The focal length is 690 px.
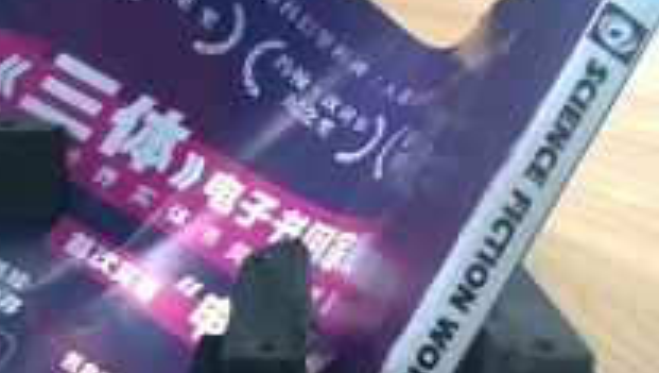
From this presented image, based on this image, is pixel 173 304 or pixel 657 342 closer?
pixel 173 304

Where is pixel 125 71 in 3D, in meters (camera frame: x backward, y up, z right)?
(-0.174, 0.028, -0.051)

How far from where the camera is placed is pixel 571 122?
70 mm

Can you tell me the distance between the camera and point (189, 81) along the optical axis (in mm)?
177

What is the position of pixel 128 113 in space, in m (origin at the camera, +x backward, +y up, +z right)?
(-0.174, 0.018, -0.050)

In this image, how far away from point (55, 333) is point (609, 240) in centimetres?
21.0

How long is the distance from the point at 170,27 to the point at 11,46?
0.038 meters

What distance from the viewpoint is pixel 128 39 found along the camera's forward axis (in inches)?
6.88

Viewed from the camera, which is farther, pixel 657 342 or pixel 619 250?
pixel 619 250

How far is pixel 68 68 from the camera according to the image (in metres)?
0.172

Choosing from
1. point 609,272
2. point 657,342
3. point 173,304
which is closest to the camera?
point 173,304

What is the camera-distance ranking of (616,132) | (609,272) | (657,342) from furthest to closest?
(616,132) → (609,272) → (657,342)

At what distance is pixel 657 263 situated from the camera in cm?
26.0

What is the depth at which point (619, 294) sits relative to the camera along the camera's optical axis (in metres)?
0.250

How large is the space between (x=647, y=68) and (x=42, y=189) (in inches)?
12.56

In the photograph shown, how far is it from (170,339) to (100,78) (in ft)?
0.222

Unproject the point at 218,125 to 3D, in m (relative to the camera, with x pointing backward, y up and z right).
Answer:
(-0.176, 0.015, -0.028)

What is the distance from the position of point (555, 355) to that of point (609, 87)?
0.089ft

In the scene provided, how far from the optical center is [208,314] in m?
0.154

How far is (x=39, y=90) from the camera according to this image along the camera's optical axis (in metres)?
0.171

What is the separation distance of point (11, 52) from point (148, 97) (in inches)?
1.33

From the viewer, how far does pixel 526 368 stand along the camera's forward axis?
6.7 cm
